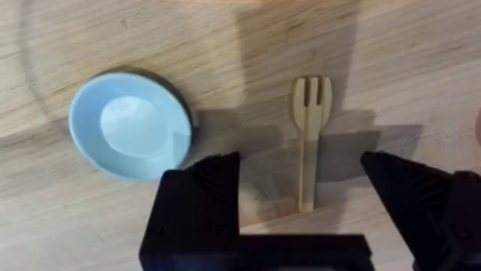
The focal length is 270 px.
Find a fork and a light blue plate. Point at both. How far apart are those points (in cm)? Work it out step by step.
Fork: at (307, 135), depth: about 19.8 cm
Light blue plate: at (129, 123), depth: about 18.5 cm
Difference in the image plane: about 12.4 cm
Depth difference = 19.8 - 18.5 = 1.3 cm
Total distance = sqrt(difference in the image plane^2 + depth difference^2) = sqrt(12.4^2 + 1.3^2) = 12.5 cm
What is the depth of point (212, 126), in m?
0.194
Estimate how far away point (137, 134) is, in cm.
18.9
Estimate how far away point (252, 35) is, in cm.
16.7
